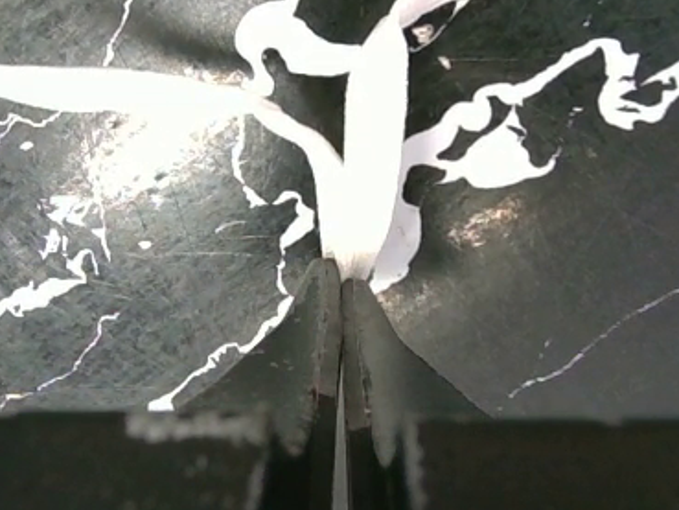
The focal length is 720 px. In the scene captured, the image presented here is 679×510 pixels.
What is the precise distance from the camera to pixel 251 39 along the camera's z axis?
0.139m

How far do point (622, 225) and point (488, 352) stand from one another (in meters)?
0.042

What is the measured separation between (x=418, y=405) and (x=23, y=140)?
10.7 cm

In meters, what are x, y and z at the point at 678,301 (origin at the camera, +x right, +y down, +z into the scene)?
(0.076, 0.010, 0.162)

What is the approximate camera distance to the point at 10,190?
153 mm

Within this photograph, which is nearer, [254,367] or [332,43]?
[254,367]

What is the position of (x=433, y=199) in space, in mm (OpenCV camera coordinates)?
(20, -12, 153)

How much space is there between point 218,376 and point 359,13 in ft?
0.289

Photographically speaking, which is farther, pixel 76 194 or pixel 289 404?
pixel 76 194

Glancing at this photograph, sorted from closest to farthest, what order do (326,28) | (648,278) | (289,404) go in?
1. (289,404)
2. (326,28)
3. (648,278)

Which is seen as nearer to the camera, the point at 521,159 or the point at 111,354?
the point at 521,159

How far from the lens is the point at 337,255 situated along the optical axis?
0.152 m

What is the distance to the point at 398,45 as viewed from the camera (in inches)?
5.42

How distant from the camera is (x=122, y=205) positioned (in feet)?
0.506

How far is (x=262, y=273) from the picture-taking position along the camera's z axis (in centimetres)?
16.0

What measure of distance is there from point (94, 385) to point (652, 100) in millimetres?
139

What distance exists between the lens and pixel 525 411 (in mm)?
175

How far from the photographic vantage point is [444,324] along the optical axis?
0.165 meters

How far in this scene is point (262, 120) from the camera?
0.477 ft

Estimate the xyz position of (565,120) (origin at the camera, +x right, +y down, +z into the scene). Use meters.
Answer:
(0.046, -0.028, 0.145)

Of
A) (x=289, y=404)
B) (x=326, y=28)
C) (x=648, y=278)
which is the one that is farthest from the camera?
(x=648, y=278)

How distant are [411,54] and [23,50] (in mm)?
77

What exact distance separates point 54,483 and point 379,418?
0.046 m
